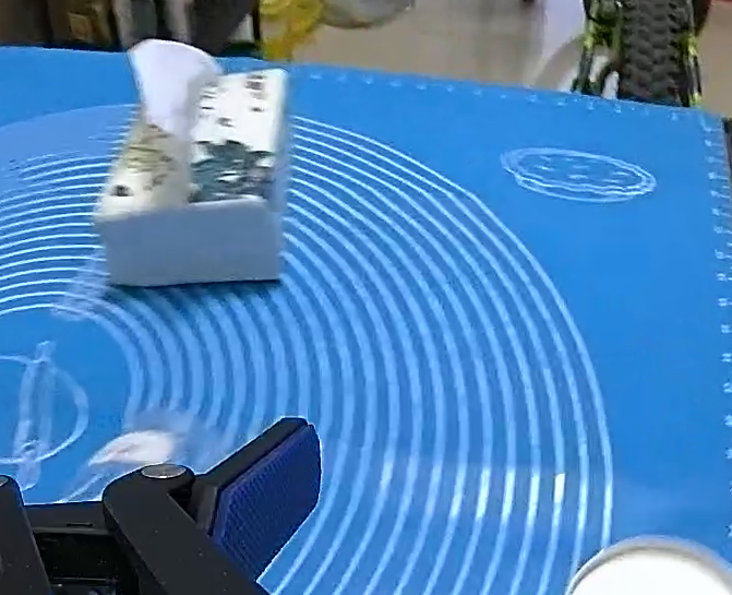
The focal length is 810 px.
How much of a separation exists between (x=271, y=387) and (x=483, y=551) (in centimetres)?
12.0

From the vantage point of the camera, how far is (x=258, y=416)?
0.341 metres

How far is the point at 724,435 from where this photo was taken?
31.4 centimetres

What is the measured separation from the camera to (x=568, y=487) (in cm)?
30.5

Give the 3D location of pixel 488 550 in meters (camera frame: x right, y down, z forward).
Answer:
(0.042, 0.093, 0.287)

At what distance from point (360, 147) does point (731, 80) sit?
1281 millimetres

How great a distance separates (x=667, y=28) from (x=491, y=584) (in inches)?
19.42

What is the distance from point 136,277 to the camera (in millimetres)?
400

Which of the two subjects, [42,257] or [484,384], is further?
[42,257]

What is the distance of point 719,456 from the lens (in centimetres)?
30.6

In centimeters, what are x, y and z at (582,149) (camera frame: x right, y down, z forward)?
(13.1, -9.1, 48.0)

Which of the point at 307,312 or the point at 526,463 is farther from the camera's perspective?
the point at 307,312

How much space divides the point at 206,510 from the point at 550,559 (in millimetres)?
213

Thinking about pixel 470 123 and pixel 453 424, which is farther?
pixel 470 123

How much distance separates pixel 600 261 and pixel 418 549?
0.187 meters

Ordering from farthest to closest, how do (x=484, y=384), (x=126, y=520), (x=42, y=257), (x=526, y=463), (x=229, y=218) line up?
(x=42, y=257) > (x=229, y=218) > (x=484, y=384) > (x=526, y=463) > (x=126, y=520)

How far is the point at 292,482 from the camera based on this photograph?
0.124m

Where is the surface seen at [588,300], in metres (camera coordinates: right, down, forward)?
(0.107, 0.002, 0.382)

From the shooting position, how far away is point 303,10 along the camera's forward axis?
5.142 feet

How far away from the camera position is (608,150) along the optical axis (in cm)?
47.9

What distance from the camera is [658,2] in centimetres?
61.1

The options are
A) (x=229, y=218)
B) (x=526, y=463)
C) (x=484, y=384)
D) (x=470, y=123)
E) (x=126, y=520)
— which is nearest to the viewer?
(x=126, y=520)

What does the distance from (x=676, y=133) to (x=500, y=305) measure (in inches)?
8.06
